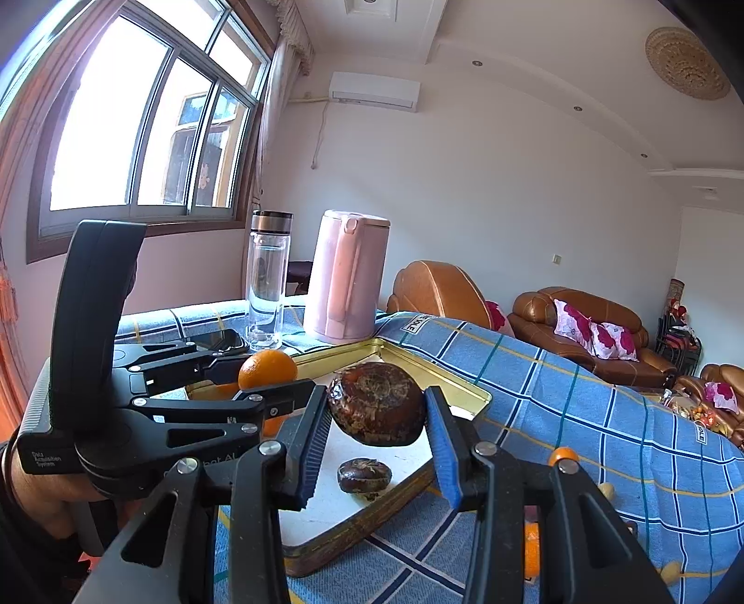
If you pan a magnifier downward starting at the photo's top edge, which of the pink jug or the mottled brown fruit at x=375, y=401 does it pass over first? Return JSON. -> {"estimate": "the pink jug"}
Considering only the mottled brown fruit at x=375, y=401 and the pink jug, is the mottled brown fruit at x=375, y=401 in the background or the foreground? Return JSON. -> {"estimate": "the foreground"}
A list sorted from nearest to farthest from the camera puts the mottled brown fruit at x=375, y=401 before the pink jug. Is that order correct or wrong? Return JSON. -> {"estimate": "correct"}
